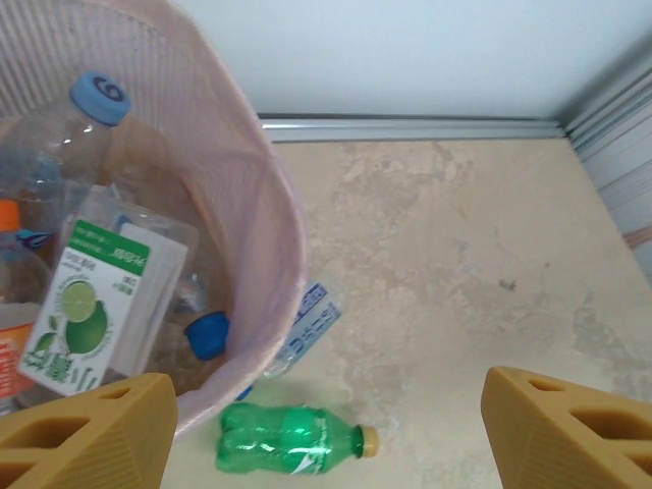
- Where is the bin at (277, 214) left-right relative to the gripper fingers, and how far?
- Left by 23 mm
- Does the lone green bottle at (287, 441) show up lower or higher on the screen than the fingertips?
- Lower
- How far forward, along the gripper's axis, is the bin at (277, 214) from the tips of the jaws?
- Roughly 112 mm
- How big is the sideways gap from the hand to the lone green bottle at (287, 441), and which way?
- Left by 34 mm
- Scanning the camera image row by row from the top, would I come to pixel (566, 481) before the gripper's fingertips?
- No
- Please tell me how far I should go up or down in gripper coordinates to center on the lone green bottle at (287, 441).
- Down by 255 mm
